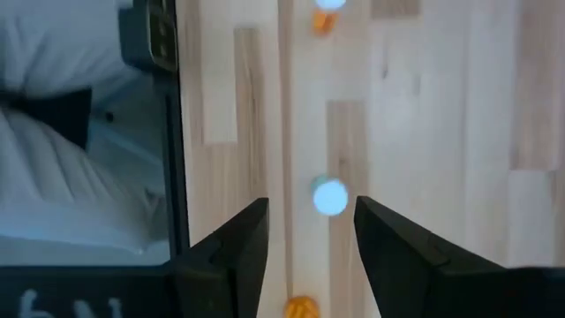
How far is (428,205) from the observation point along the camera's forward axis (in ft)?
0.931

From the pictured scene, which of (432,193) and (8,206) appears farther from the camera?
(8,206)

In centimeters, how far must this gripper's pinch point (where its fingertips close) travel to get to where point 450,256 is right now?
5.3

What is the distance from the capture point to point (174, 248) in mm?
294

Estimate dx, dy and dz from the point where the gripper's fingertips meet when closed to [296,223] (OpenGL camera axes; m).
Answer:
(-0.001, -0.046, -0.180)

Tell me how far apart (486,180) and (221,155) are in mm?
263

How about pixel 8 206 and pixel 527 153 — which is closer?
pixel 527 153

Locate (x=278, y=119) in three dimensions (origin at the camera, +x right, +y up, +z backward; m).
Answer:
(-0.008, 0.039, -0.280)

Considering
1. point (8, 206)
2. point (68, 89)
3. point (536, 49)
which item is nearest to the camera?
point (536, 49)

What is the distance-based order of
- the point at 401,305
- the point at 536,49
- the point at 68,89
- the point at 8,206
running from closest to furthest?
the point at 401,305 → the point at 536,49 → the point at 8,206 → the point at 68,89

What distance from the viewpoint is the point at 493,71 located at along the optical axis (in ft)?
0.887

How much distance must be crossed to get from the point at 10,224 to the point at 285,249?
0.552 m

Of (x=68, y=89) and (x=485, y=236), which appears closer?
(x=485, y=236)

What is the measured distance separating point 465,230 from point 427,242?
0.869 ft

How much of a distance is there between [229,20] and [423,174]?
240mm

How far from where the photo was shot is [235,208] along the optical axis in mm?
289

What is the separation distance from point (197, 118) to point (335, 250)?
191mm

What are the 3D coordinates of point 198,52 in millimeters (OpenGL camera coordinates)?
(-86, 104, -277)

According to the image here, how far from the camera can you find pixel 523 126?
27.4 cm

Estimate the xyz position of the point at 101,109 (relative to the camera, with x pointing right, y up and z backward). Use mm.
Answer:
(-603, 162, -927)

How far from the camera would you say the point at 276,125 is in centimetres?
28.1

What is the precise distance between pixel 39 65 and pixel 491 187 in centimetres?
70.9

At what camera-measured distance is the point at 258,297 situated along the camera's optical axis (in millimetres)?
88

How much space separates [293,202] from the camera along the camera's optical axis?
11.30 inches

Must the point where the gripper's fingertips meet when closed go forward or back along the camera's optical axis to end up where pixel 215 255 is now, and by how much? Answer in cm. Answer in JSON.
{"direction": "back", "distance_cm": 4.7}

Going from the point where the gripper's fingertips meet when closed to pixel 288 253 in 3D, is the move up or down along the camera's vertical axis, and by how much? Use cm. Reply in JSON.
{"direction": "down", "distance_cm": 7.7}

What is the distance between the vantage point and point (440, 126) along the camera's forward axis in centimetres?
27.6
